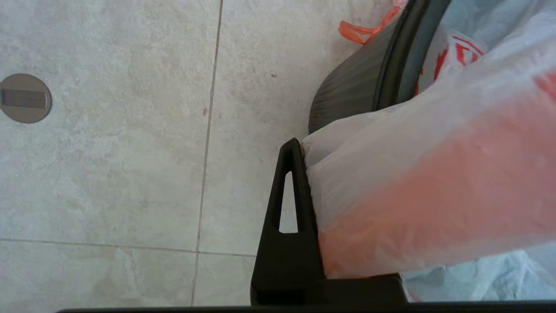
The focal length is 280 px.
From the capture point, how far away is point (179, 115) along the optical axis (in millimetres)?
369

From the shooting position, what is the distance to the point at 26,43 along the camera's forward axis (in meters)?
0.338

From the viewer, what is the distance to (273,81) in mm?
378

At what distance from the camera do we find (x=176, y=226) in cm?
38.8

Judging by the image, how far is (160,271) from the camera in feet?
1.288

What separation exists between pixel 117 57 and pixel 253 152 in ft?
0.687

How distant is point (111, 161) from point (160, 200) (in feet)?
0.262

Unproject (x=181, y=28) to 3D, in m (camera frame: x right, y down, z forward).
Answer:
(-0.123, -0.167, 0.357)

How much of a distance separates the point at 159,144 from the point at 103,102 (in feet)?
0.279

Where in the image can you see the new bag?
[434,183]

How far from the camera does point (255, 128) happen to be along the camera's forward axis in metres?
0.383

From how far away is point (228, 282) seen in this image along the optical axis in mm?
408

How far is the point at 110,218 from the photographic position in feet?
1.230

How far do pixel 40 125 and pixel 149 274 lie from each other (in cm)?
23.8

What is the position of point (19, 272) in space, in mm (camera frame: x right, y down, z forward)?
(-341, 149, 369)
